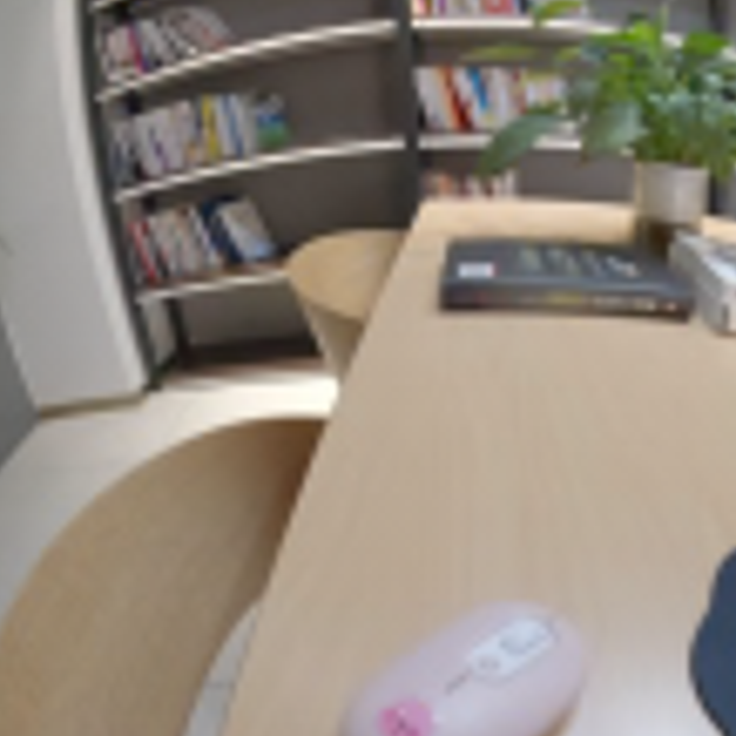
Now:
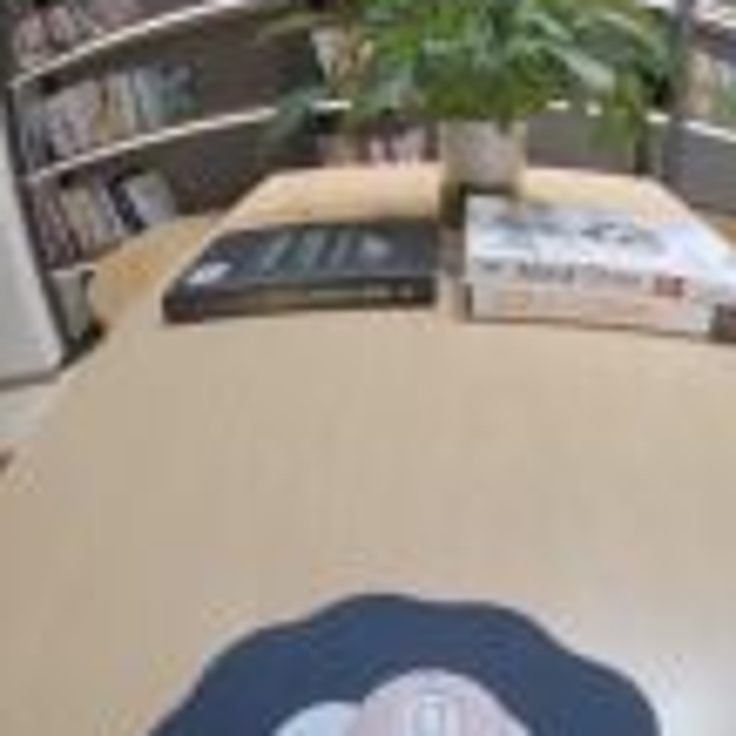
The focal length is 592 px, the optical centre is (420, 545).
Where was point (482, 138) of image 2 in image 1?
[672, 183]
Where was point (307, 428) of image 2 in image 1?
[661, 405]
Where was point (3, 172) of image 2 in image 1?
[91, 187]
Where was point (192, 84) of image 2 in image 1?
[286, 113]
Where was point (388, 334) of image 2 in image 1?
[669, 339]
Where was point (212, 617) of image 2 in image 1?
[685, 541]
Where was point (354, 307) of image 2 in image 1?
[626, 315]
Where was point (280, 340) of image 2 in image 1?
[578, 336]
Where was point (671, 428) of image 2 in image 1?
out of view
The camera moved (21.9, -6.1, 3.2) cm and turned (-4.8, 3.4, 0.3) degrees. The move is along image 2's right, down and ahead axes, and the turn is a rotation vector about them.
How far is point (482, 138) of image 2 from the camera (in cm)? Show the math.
In image 1: (672, 183)
Lens distortion: too large to triangulate
Depth ≈ 52.5 cm
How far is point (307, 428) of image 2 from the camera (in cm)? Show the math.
In image 1: (661, 405)
Lens distortion: too large to triangulate
Depth ≈ 35.8 cm
